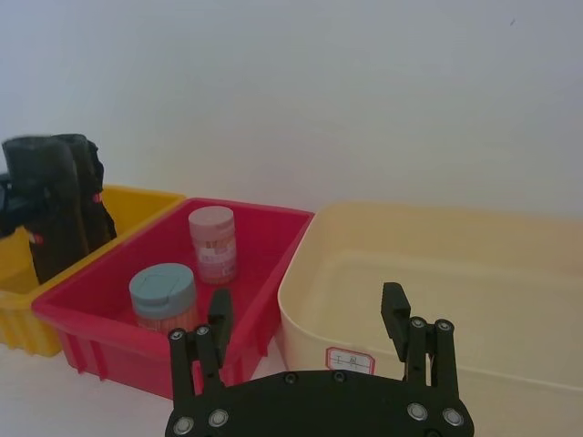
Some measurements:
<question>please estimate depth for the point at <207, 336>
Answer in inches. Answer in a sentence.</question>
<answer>The distance between the lens and the point at <207, 336> is 5.8in.</answer>
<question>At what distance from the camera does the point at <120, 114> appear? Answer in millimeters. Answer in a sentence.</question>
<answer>Relative to the camera, the point at <120, 114> sits at a depth of 559mm.</answer>
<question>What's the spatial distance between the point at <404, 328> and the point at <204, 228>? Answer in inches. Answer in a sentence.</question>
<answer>The segment joining the point at <404, 328> and the point at <204, 228> has a length of 10.6in.</answer>
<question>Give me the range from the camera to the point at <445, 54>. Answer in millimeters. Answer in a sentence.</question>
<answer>Looking through the camera, the point at <445, 54> is about 393mm away.</answer>
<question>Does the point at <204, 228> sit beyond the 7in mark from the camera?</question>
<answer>yep</answer>
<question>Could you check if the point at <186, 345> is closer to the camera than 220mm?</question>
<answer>yep</answer>
